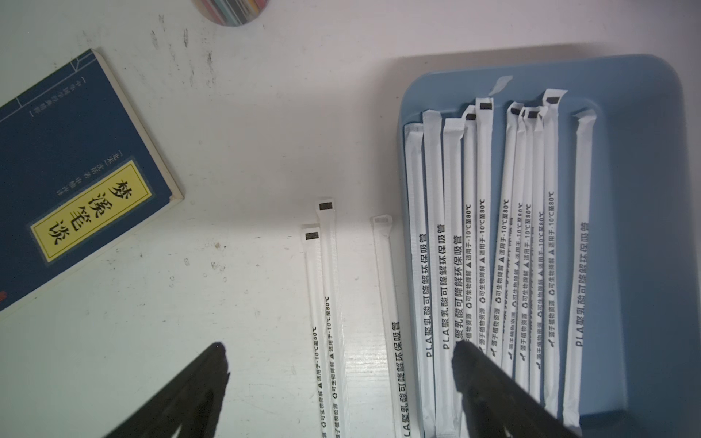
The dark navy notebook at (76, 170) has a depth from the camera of 7 inches.
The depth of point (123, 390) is 8 inches.
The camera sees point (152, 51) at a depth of 8 inches.
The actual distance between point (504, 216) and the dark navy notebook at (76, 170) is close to 13 inches.
